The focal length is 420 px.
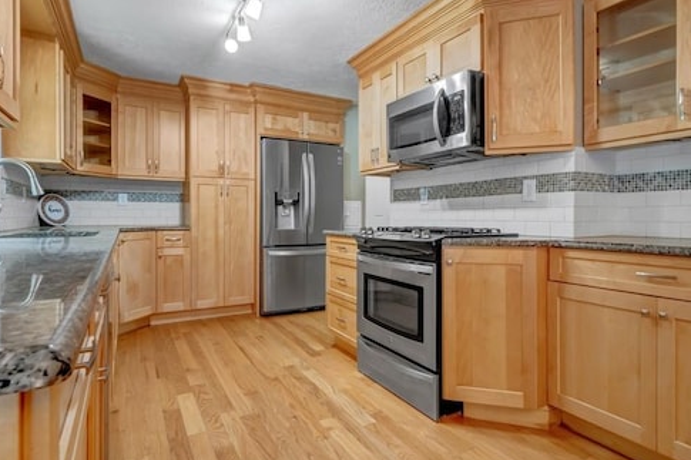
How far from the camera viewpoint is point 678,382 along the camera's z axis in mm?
1483

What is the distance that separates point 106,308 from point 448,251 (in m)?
1.44

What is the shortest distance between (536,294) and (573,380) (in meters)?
0.40

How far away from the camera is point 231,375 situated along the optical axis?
2648 millimetres

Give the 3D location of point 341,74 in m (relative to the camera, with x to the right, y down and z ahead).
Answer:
(-0.04, -1.40, 3.67)

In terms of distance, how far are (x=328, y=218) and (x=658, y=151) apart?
115 inches

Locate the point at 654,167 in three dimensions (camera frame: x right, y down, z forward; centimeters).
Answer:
(159, -32, 207)

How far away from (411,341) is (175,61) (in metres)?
2.86

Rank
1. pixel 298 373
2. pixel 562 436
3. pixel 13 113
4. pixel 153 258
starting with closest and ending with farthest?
pixel 13 113 < pixel 562 436 < pixel 298 373 < pixel 153 258

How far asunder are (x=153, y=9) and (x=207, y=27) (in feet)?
1.15

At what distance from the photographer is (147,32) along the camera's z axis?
2830 millimetres

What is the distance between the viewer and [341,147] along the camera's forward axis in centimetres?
445

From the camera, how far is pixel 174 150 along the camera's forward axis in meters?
4.05

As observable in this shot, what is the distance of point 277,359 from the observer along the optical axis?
2908 mm

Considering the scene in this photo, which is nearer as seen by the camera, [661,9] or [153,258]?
[661,9]

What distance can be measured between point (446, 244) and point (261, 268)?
2.52 m

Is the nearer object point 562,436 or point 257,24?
point 562,436

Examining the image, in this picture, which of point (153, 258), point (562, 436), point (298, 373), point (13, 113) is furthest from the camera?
point (153, 258)

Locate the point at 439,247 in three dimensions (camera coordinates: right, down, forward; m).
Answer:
(0.47, 0.08, 2.05)

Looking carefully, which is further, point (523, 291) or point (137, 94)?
point (137, 94)

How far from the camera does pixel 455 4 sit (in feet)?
7.63

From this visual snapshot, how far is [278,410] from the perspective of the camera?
2.17 metres

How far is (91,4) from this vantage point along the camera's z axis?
2476 mm
